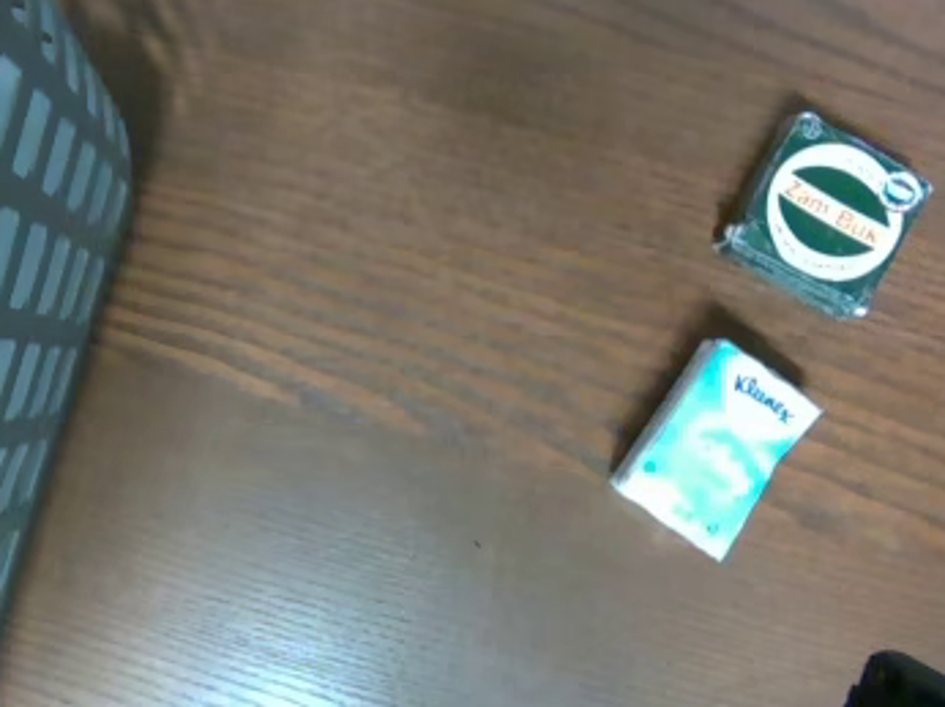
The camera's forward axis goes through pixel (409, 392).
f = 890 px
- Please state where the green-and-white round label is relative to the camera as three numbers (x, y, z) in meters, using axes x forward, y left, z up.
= (0.358, -0.172, 0.079)
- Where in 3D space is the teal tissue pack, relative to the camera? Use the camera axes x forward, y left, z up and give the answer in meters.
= (0.348, -0.127, -0.010)
